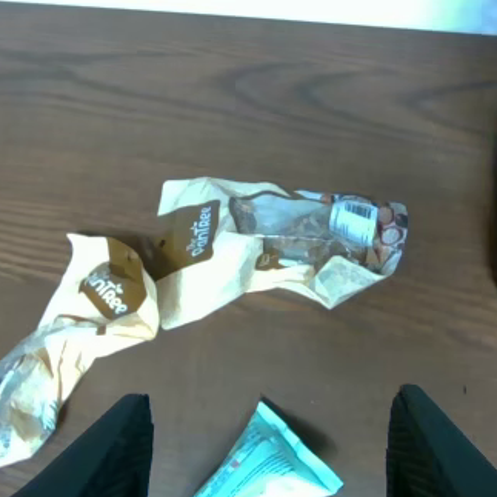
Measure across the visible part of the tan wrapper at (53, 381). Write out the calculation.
Real span ≈ 18.3 cm
Opposite edges: (3, 465), (132, 251)
Span in pixels = √((132 − 3)² + (465 − 251)²) = 250 px
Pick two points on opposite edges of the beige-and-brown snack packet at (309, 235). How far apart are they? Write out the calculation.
Real span ≈ 22.5 cm
Opposite edges: (150, 257), (407, 223)
Span in pixels = √((407 − 150)² + (257 − 223)²) = 259 px
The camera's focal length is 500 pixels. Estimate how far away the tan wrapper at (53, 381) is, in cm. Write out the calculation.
Distance from the camera = focal length × real span ÷ span in pixels = 500 × 18.3 ÷ 250 = 36.6 cm
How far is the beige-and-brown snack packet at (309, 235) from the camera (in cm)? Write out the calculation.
Distance from the camera = focal length × real span ÷ span in pixels = 500 × 22.5 ÷ 259 = 43.4 cm
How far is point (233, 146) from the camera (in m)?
0.506
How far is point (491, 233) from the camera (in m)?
0.451
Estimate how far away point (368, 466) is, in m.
0.377
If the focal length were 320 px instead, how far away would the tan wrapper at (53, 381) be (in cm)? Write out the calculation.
Distance from the camera = focal length × real span ÷ span in pixels = 320 × 18.3 ÷ 250 = 23.4 cm
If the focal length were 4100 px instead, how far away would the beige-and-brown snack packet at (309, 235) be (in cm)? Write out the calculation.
Distance from the camera = focal length × real span ÷ span in pixels = 4100 × 22.5 ÷ 259 = 356.2 cm
